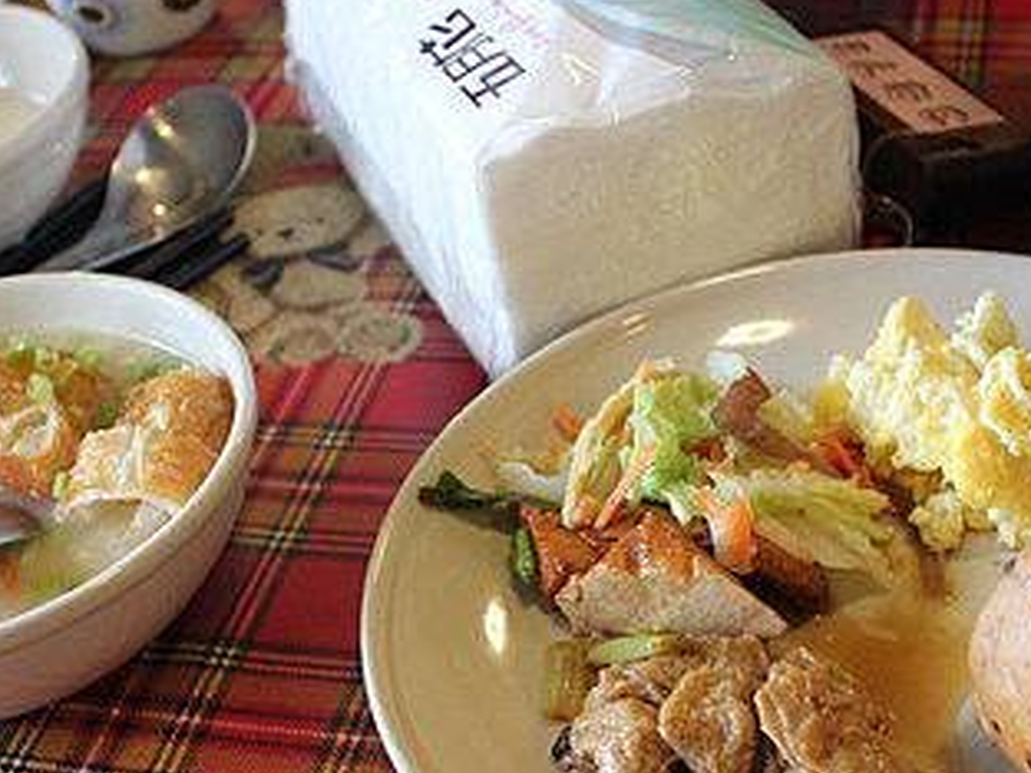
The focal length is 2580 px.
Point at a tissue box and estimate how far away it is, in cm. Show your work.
Pixel: (566, 113)
Endpoints: (289, 21), (857, 206)
Span in pixels = √((857 - 289)² + (206 - 21)²) = 597 px
True span ≈ 14.4 cm
Distance = focal length × true span / span in pixels = 2580 × 14.4 / 597 = 62.2 cm
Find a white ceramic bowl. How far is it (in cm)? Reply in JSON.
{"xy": [38, 632], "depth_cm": 52.1}
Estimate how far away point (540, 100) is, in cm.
60.1
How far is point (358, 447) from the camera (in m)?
0.635
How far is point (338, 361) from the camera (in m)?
0.667
